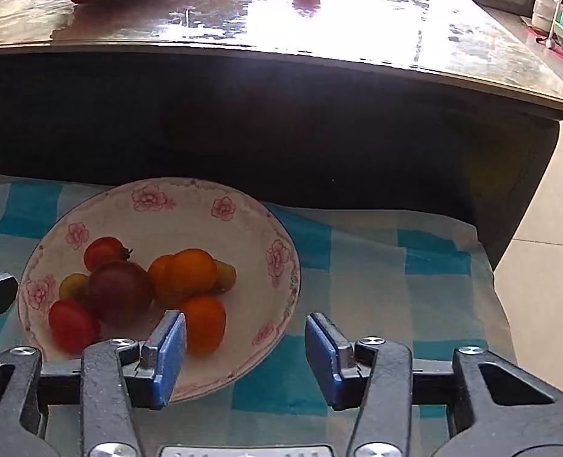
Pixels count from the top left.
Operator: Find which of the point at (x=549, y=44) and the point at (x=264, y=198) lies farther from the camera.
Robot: point at (x=549, y=44)
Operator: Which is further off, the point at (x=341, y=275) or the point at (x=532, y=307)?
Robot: point at (x=532, y=307)
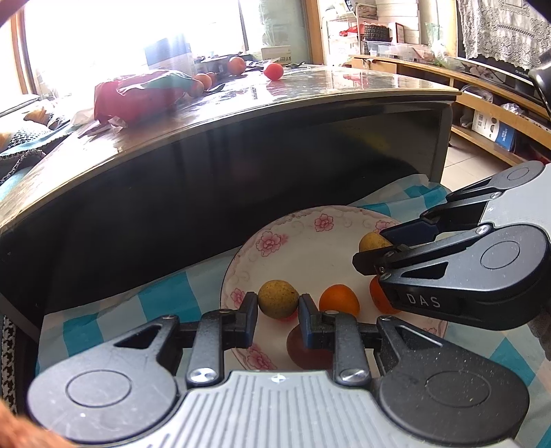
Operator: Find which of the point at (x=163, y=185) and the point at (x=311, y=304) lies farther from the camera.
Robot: point at (x=163, y=185)
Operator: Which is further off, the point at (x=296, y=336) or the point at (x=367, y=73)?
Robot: point at (x=367, y=73)
